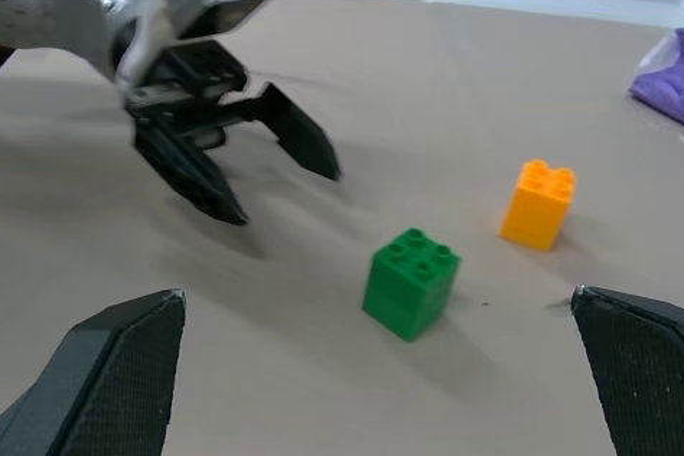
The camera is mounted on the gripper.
Operator: If the photo is rotated 180 degrees, on which side of the green cube @ <411, 277> does the yellow cube @ <543, 196> appear, left or right?
(a) left
(b) right
Robot: (a)
Operator: If a card slides sideways across the lens and the green cube @ <411, 277> is still visible after the yellow cube @ <543, 196> is hidden, which side did the card come from, left or right?
(a) left
(b) right
Robot: (b)
